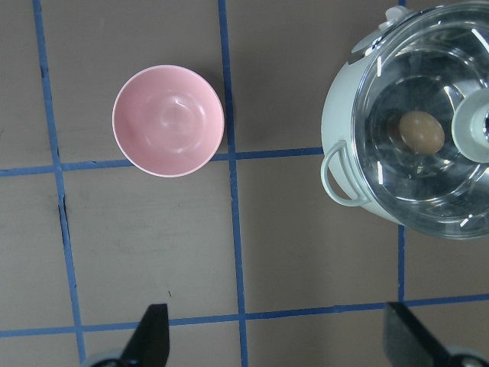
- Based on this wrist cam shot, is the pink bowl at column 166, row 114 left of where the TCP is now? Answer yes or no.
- Yes.
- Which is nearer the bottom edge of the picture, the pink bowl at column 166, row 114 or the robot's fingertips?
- The robot's fingertips.
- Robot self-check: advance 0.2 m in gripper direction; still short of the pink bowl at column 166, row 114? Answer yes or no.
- Yes.
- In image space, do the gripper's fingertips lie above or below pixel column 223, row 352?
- Above.
